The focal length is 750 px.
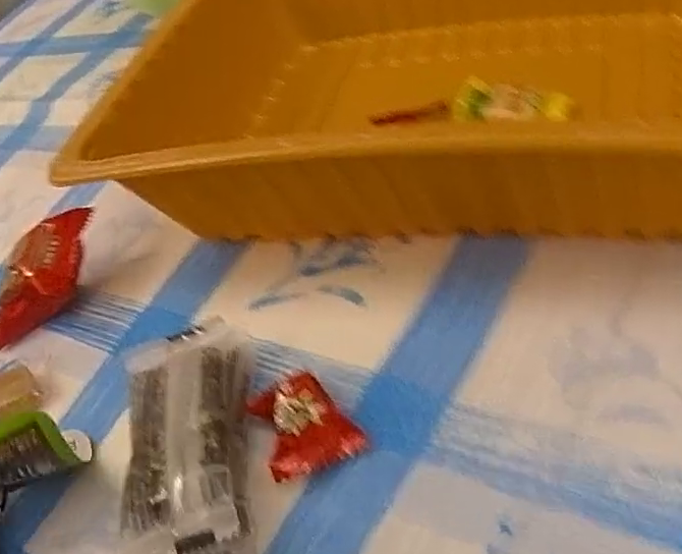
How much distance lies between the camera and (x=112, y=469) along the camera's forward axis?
0.263m

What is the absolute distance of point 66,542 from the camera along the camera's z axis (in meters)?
0.246

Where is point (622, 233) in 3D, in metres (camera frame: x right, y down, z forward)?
(0.102, -0.018, 0.266)

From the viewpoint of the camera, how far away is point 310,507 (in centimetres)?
22.8

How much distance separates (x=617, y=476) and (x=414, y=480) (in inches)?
2.41

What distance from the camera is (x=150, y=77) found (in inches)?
13.03

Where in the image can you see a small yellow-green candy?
[507, 103]

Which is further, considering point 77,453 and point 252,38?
point 252,38

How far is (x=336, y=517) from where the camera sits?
22.3 cm

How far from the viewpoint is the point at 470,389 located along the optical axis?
24.1cm

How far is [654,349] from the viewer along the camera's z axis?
23.0cm

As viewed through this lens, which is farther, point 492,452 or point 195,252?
point 195,252

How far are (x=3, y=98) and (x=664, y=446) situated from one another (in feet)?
1.717

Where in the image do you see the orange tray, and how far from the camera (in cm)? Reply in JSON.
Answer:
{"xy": [420, 195], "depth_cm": 26.7}

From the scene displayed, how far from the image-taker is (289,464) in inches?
9.02

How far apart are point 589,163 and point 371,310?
0.318ft

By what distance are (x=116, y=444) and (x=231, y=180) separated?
0.107 metres

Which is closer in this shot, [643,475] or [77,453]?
[643,475]

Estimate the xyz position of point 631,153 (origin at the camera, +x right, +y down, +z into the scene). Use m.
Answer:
(0.087, -0.039, 0.217)
